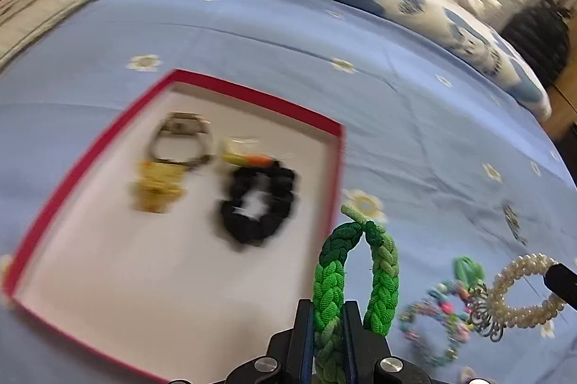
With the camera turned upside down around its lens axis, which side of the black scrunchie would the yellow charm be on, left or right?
right
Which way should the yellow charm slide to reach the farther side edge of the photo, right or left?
right
